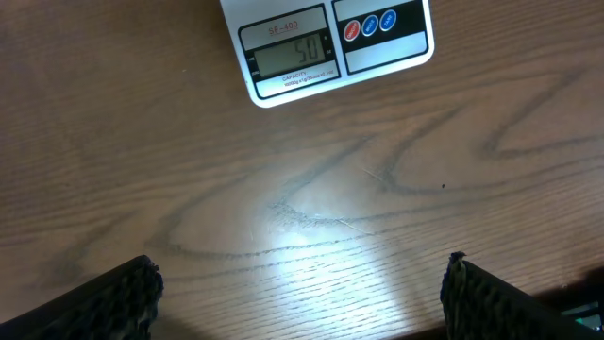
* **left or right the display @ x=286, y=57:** Left
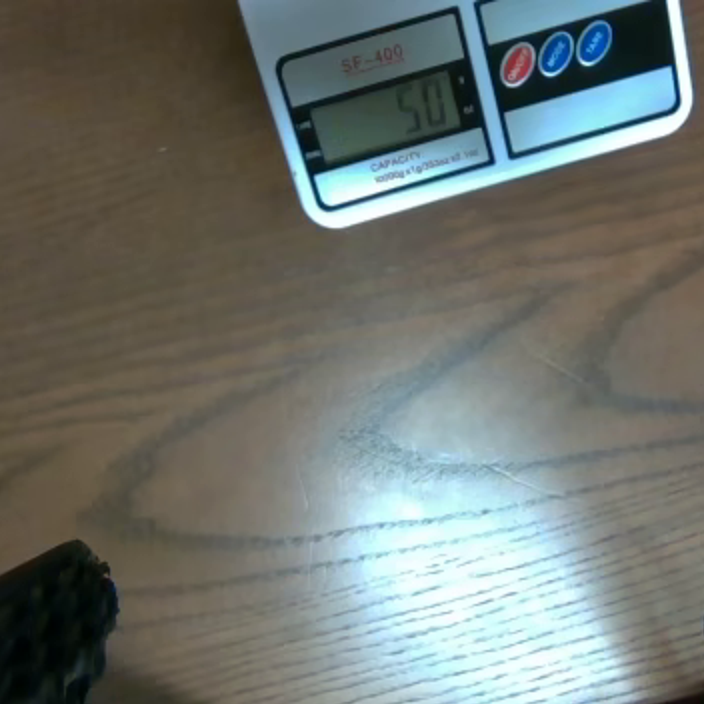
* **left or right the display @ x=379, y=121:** Left
